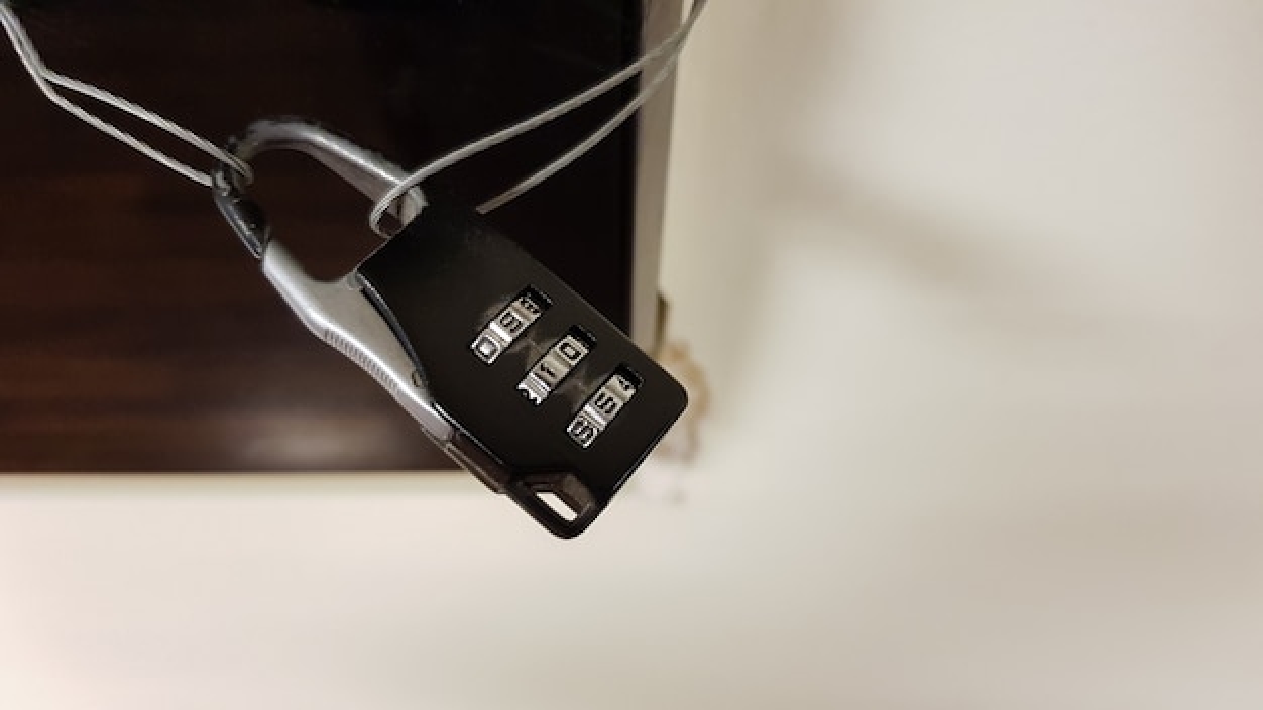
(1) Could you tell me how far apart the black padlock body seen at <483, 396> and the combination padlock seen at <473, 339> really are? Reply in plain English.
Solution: Looks like 0.008 m.
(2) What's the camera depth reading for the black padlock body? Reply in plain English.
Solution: It's about 0.242 m away.
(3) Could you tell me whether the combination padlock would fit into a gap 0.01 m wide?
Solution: No.
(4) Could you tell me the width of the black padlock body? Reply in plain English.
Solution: Just about 0.025 m.
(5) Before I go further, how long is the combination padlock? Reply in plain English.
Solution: Maybe 0.072 m.
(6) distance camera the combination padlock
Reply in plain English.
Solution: Looks like 0.245 m.
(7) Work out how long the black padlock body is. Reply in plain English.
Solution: I'd say 0.046 m.
